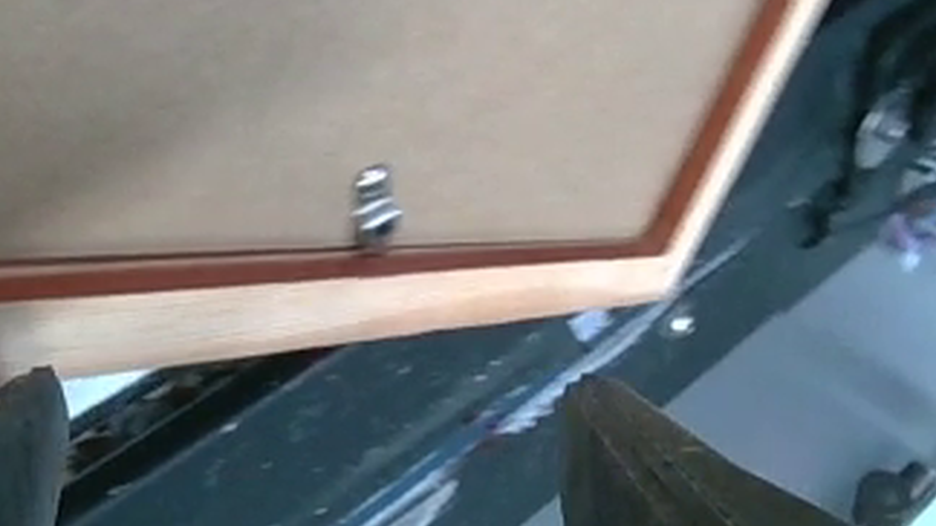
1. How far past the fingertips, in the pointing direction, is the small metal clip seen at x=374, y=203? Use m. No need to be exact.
The small metal clip seen at x=374, y=203 is 0.07 m ahead.
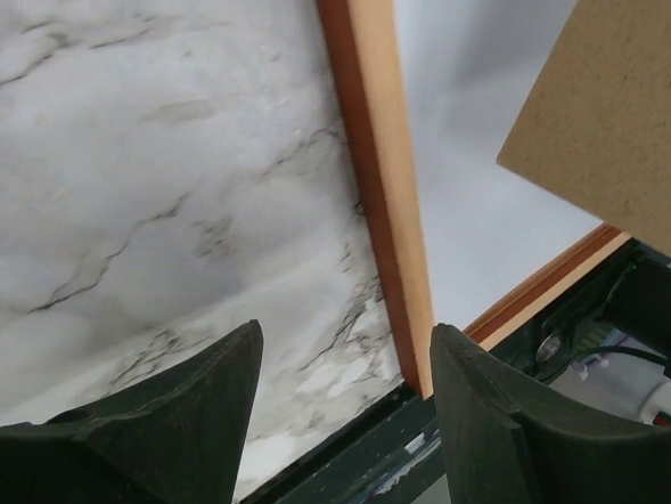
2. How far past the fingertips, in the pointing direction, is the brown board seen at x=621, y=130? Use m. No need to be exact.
The brown board seen at x=621, y=130 is 0.03 m ahead.
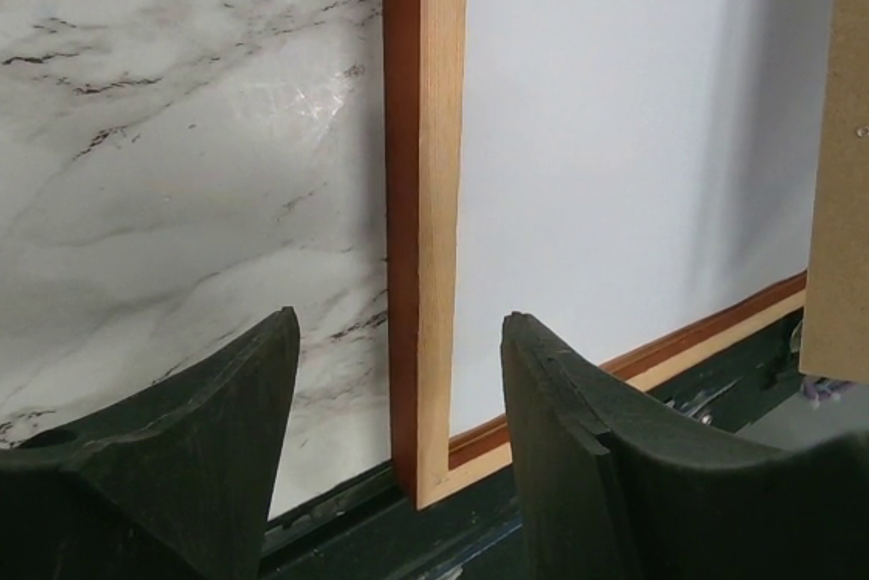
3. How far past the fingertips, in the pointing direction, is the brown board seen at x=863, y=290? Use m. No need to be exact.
The brown board seen at x=863, y=290 is 0.06 m ahead.
